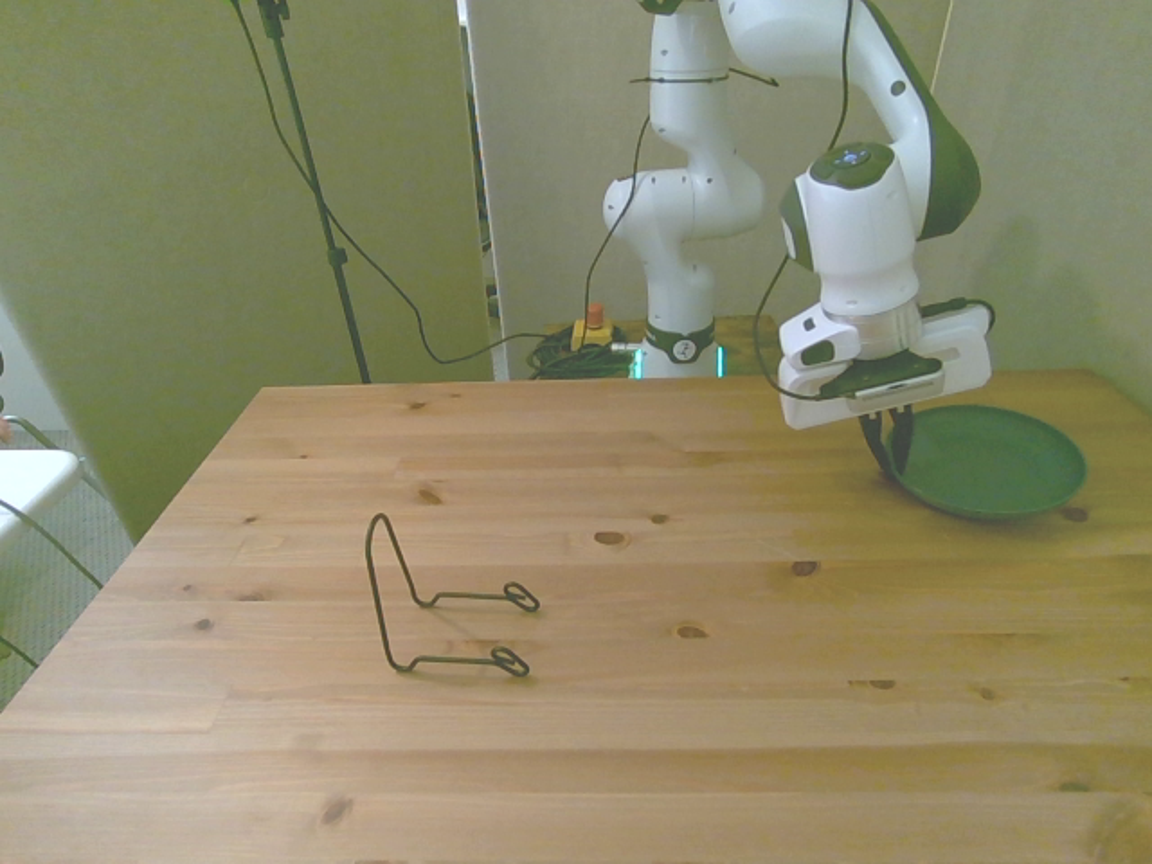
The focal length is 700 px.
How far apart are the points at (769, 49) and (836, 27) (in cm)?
6.5
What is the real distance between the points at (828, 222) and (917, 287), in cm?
10.7
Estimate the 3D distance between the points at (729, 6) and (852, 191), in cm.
30.2
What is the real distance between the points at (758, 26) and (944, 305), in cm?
33.5
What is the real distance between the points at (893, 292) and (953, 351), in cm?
10.5
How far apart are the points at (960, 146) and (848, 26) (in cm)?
16.9
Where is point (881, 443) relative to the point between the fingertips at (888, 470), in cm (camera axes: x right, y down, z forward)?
-2.2, -3.0, -3.2
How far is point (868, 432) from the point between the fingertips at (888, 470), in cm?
6.7
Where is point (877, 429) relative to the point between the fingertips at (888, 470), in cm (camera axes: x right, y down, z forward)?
-2.9, -4.5, -4.1
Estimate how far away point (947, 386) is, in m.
0.678
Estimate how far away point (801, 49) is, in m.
0.709
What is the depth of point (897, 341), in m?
0.632
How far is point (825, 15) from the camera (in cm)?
68.6
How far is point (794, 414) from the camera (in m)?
0.712
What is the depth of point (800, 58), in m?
0.720
